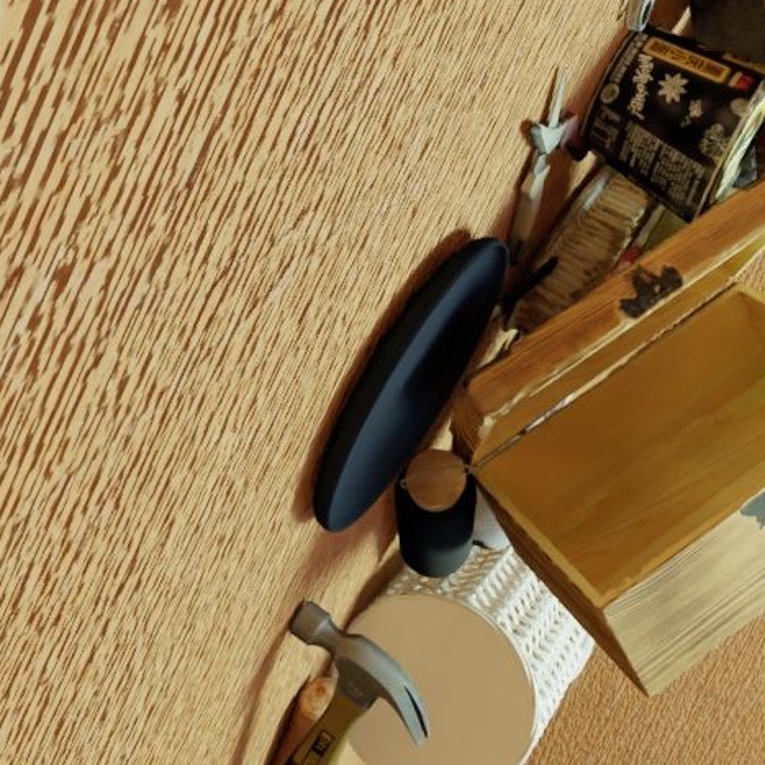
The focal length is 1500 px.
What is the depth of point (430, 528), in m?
1.12
